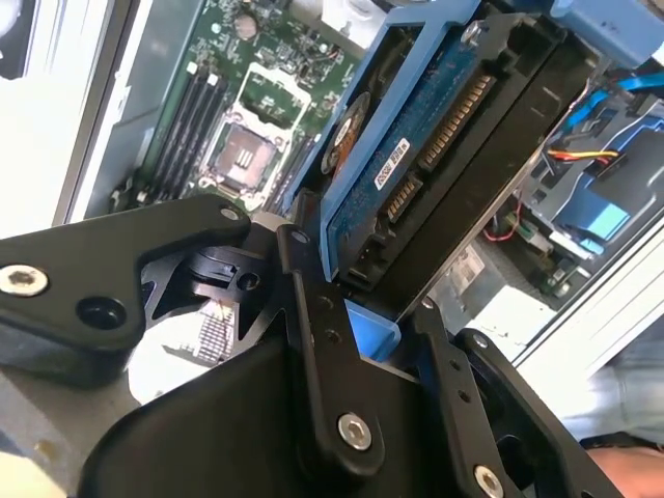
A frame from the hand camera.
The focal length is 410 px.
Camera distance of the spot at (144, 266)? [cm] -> Approximately 8.2 centimetres.
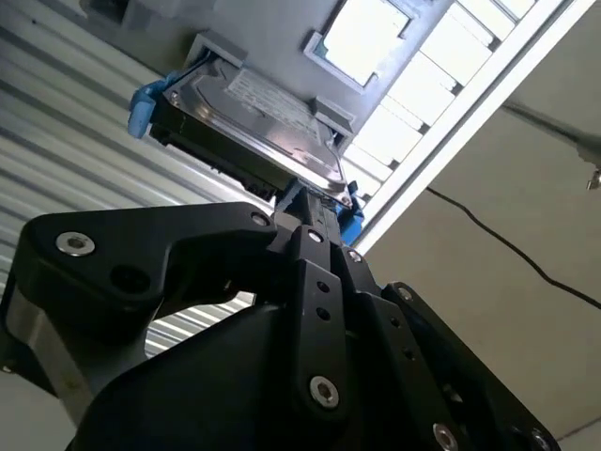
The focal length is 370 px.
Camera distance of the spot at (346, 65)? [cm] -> Approximately 27.1 centimetres.
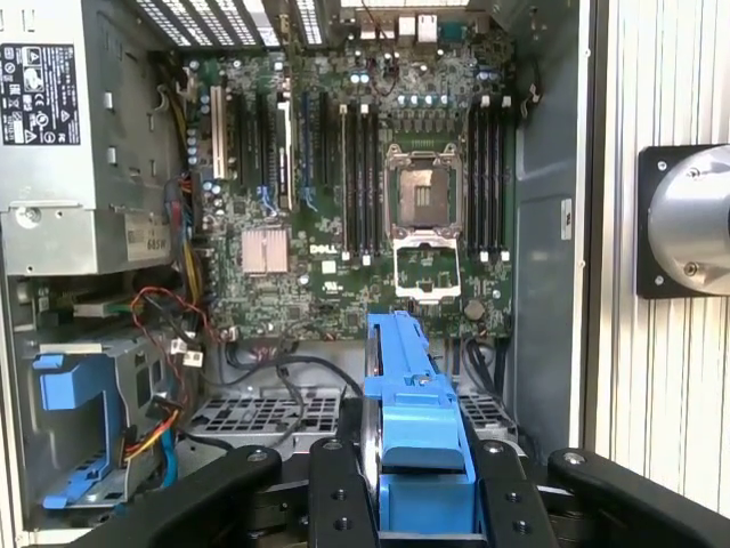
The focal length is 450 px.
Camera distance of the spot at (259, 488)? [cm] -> Approximately 10.1 centimetres.
